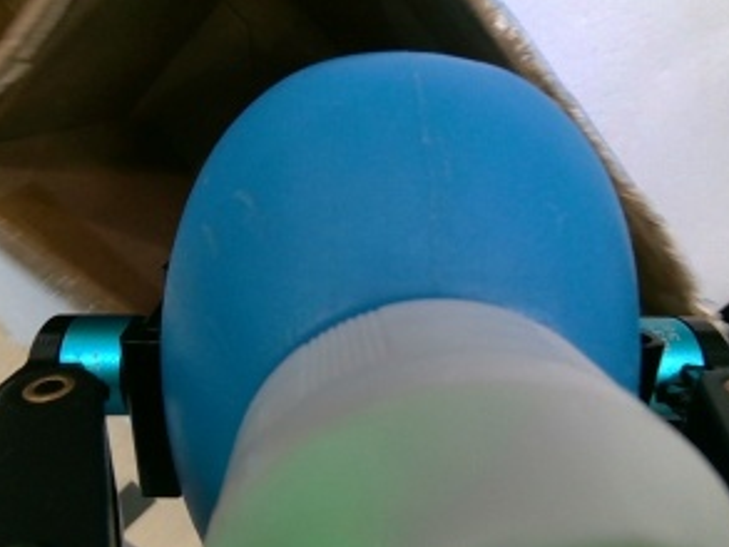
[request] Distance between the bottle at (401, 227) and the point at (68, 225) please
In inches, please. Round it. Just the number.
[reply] 3
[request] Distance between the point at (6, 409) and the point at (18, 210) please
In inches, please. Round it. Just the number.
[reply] 2
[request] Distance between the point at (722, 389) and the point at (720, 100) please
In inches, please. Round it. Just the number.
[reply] 10
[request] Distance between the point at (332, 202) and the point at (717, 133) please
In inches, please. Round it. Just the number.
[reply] 11
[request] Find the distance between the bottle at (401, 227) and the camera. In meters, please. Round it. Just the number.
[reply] 0.08
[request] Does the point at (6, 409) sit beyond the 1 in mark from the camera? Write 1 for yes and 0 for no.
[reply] 1
